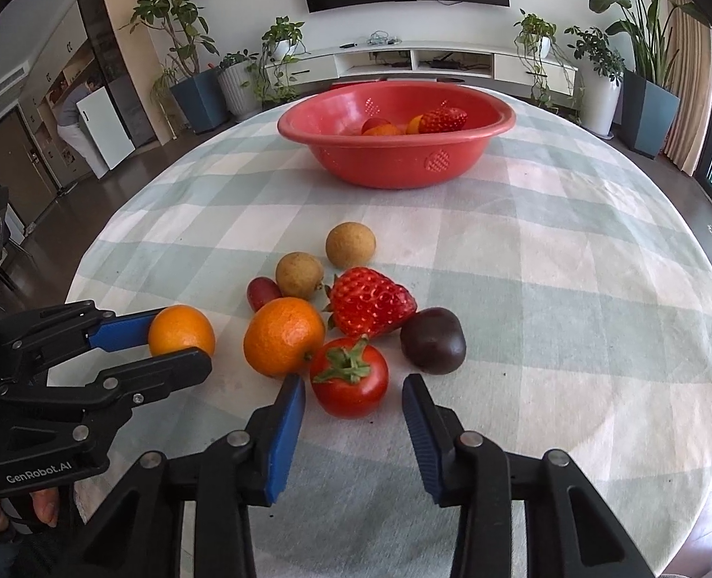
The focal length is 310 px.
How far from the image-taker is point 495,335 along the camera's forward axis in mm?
138

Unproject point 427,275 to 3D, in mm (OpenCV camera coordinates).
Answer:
(40, -8, 168)

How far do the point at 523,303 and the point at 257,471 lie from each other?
0.481 ft

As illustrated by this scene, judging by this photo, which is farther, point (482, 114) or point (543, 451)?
point (482, 114)

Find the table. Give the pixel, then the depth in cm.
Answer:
[573,283], 14.8 cm

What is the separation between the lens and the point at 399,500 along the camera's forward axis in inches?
3.80

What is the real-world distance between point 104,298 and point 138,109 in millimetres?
3341

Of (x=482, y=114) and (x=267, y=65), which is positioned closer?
(x=482, y=114)

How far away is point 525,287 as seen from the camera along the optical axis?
0.500 feet

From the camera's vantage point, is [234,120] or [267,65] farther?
[234,120]

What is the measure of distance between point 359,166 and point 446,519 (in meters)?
0.20

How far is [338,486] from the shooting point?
0.10m

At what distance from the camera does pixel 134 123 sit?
7.294 feet

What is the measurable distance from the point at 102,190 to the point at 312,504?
3.36 m

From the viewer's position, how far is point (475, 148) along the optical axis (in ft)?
0.61

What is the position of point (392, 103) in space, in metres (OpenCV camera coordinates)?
(0.041, -0.204, 0.287)

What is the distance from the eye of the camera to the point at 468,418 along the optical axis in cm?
11.5

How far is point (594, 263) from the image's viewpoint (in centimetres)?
15.3
